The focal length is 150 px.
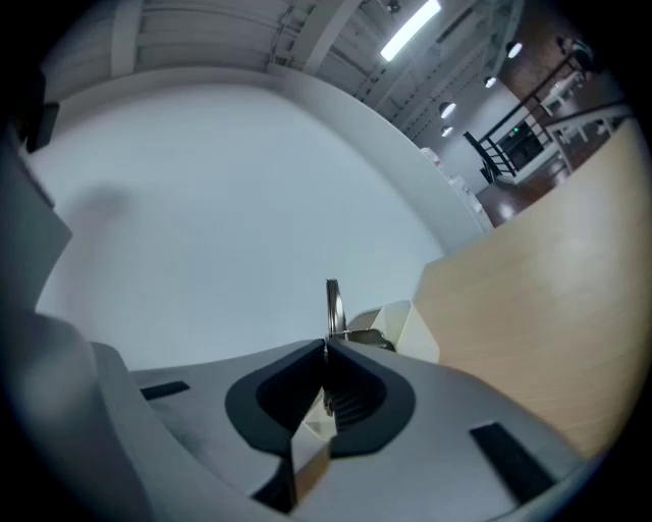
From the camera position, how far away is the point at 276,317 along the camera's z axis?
217mm

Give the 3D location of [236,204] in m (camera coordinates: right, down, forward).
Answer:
(-0.165, -0.106, 0.264)

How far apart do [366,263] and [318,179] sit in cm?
27.9

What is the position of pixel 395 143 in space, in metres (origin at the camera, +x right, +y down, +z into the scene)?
(0.421, -0.676, 0.718)

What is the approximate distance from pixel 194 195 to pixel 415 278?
0.61m

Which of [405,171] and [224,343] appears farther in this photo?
[405,171]

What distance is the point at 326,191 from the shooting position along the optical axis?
16.42 inches

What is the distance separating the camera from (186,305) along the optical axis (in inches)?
6.39

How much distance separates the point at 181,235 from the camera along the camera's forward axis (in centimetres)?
19.2

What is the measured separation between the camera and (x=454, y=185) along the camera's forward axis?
1058 mm

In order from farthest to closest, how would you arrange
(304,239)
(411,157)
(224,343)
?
(411,157) → (304,239) → (224,343)

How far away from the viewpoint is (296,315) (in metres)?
0.23

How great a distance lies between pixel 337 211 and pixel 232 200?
0.828 ft

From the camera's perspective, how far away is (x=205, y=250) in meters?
0.20

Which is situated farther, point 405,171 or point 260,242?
point 405,171

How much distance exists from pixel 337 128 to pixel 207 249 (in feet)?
3.53

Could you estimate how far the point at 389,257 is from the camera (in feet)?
1.39
